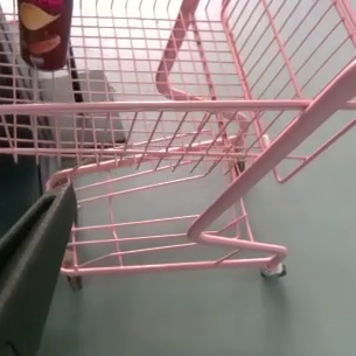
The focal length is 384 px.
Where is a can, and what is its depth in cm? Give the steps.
Pixel: (44, 33)
Edges: (20, 36), (69, 36)
Size in pixels = 69 - 20 = 49 px
Real size ≈ 6.2 cm
Depth = focal length · real size / size in pixels = 384 · 6.2 / 49 = 48.6 cm
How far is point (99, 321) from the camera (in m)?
1.008
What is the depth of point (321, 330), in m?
1.106
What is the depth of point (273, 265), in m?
1.041
